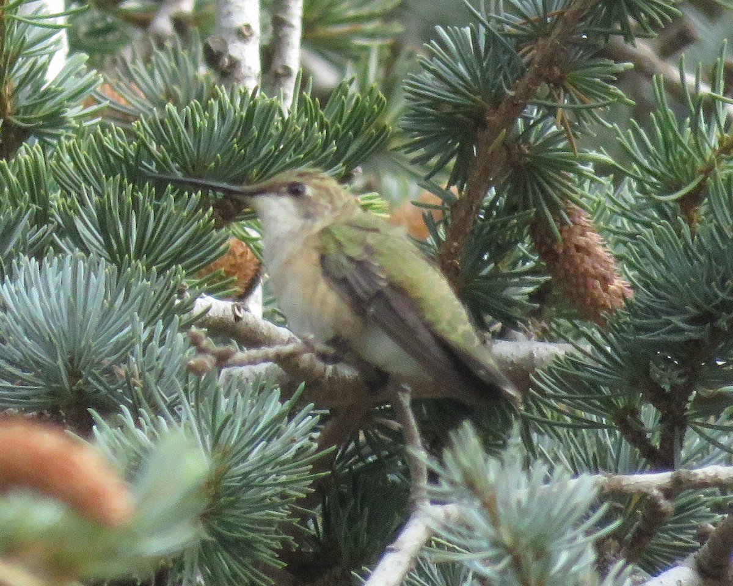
How much distance separates the camera from the small brown cone at (581, 264), in cm?
25.6 cm
Tell me the distance from the viewpoint to the hummingbird. I need it in cm.
28.3 cm
Tell me how far into the scene point (571, 74) sits, measured from the camera. I need it in cm.
24.3 cm
